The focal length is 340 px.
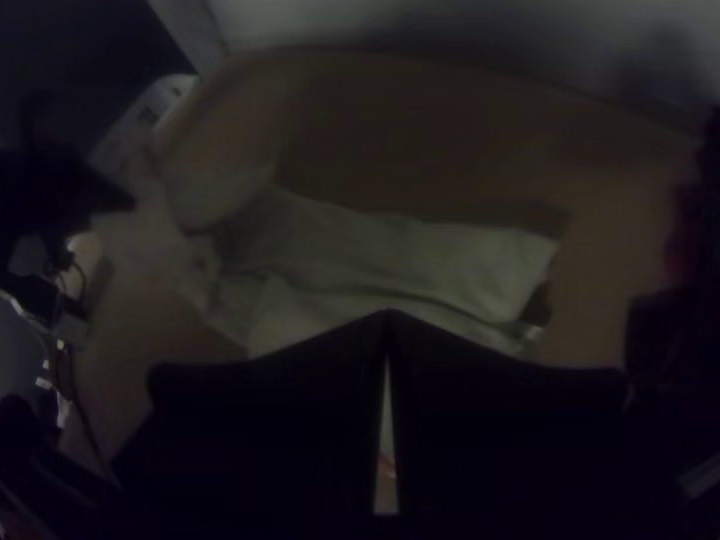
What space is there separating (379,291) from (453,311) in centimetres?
5.6

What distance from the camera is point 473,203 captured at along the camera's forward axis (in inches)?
12.06

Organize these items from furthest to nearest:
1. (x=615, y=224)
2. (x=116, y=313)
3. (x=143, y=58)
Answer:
(x=143, y=58) > (x=116, y=313) > (x=615, y=224)

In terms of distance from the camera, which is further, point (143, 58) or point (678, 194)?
point (143, 58)

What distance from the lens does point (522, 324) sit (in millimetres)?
246

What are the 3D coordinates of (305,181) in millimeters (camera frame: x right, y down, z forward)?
(-65, -103, 394)

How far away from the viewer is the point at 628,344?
0.668 ft

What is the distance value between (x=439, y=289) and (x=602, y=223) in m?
0.168

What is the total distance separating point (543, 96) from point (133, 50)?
1808mm

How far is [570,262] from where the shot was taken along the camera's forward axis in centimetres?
25.0

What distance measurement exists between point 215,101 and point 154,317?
448mm

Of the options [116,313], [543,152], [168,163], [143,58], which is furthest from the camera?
[143,58]

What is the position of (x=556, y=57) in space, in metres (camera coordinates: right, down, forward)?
(0.300, -0.322, 0.389)

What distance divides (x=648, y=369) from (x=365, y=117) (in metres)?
0.413

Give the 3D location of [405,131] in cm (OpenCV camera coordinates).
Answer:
(5.2, -16.0, 37.4)

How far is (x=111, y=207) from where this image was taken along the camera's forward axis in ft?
0.666

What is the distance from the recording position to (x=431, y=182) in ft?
1.090

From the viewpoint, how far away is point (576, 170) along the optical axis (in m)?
0.279

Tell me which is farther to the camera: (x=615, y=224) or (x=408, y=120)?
(x=408, y=120)

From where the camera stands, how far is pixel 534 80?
1.122 feet

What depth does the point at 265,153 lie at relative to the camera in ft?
1.472

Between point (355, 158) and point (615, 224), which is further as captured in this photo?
point (355, 158)

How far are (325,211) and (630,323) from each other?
0.307m
